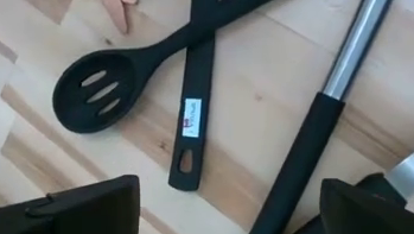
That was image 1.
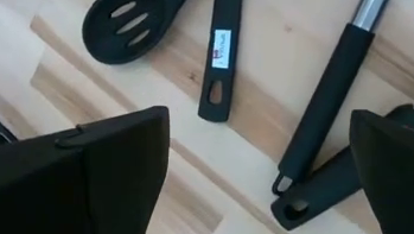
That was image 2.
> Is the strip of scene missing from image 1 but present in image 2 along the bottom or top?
bottom
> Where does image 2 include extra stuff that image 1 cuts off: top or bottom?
bottom
